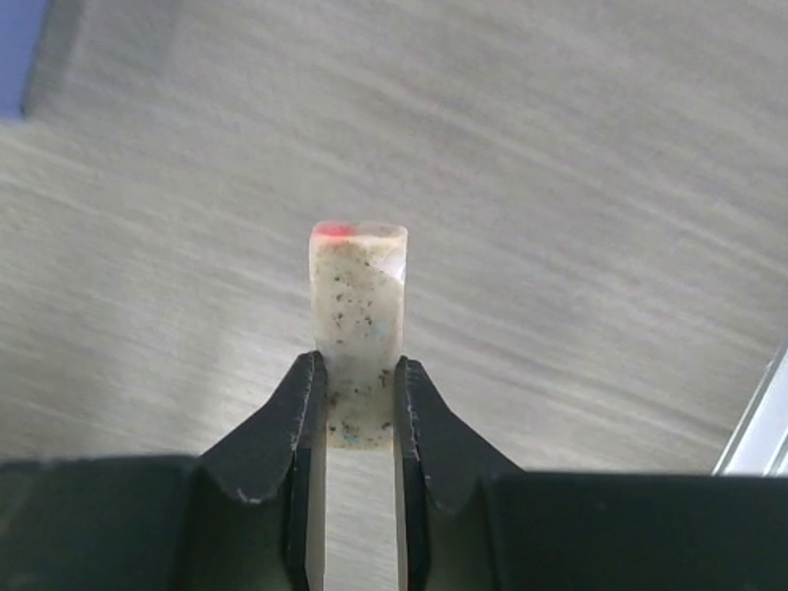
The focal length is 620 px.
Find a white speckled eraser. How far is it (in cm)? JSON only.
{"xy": [359, 257], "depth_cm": 12.7}
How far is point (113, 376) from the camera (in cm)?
25.6
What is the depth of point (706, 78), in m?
0.266
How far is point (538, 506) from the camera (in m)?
0.034
